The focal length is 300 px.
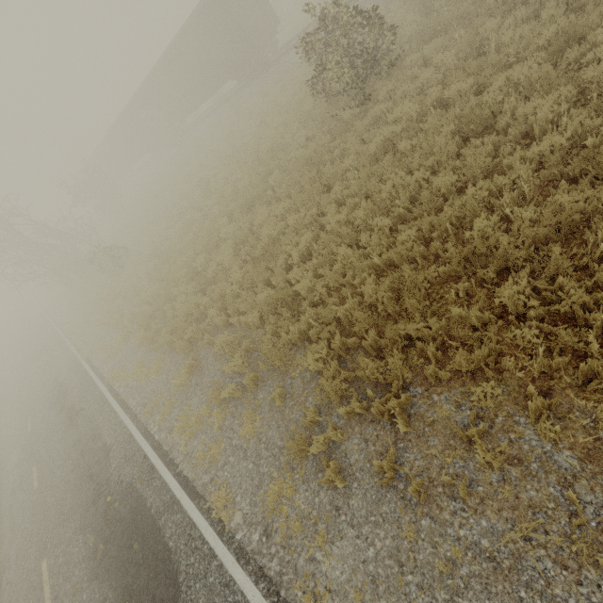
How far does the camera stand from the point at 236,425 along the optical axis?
6.37 meters

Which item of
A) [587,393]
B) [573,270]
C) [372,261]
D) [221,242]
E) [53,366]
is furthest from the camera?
[53,366]

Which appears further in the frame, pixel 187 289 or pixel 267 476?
pixel 187 289

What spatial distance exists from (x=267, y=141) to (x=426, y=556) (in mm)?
15251

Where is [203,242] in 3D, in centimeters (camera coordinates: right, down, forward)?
(-390, -233, 1195)

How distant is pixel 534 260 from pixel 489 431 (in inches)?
98.3

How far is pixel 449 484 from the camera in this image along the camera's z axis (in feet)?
12.0

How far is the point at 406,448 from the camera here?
4.15m

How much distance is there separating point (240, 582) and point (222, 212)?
1129 cm

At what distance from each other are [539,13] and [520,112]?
13.4 feet

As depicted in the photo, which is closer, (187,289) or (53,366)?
(187,289)

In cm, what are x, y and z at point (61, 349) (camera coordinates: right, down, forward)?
(-1478, 293, 1858)

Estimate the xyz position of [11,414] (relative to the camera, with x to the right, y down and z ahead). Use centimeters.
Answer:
(-1710, 665, 1780)

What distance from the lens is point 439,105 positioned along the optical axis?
7863 mm

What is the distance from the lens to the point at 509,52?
266 inches

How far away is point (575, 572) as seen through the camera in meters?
2.77

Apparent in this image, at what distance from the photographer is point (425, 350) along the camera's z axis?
4.72 m

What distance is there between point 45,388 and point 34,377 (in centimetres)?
433

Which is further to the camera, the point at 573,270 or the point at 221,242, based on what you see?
the point at 221,242

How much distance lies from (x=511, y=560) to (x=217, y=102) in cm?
3297

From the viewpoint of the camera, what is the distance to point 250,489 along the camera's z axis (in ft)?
17.6

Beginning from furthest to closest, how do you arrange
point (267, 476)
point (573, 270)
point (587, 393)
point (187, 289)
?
point (187, 289) → point (267, 476) → point (573, 270) → point (587, 393)

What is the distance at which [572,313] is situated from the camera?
3834 millimetres
